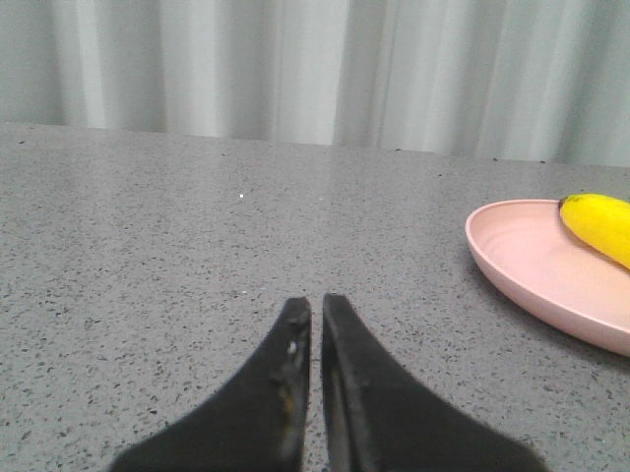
Input: Is the plate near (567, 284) located on the left relative to the gripper in this image? (yes/no)
Output: no
Input: How far does the TCP still need to travel forward to reach the level of the banana? Measure in mm. Leave out the unit.
Output: 238
Input: Is the banana right of the gripper or left of it?
Output: right
Input: How far away along the pointing direction is the plate from the gripper fingertips? Measure in mm. Leave out the unit.
Output: 193
